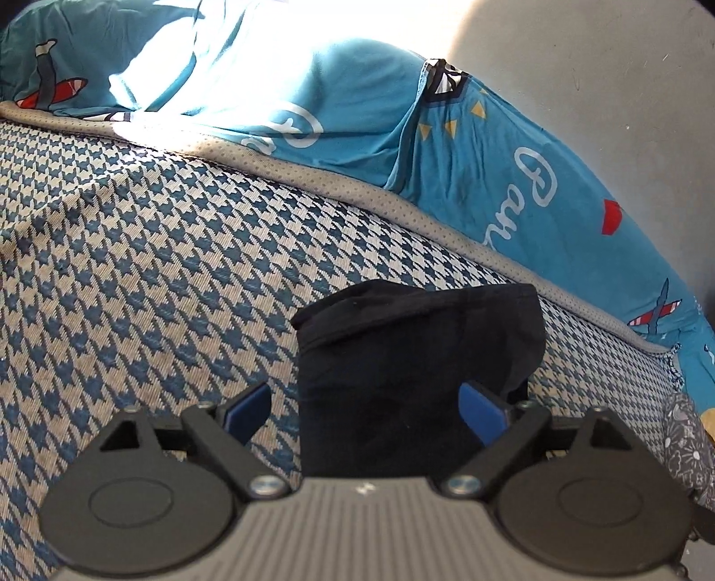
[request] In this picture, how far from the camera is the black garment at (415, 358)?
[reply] Roughly 20.6 centimetres from the viewpoint.
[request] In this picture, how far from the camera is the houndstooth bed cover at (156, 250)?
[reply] Roughly 20.9 centimetres from the viewpoint.
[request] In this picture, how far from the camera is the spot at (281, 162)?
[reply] Roughly 31.5 centimetres from the viewpoint.
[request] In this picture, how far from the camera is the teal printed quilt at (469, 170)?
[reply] Roughly 34.6 centimetres from the viewpoint.
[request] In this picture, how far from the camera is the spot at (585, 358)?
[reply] Roughly 37.8 centimetres from the viewpoint.
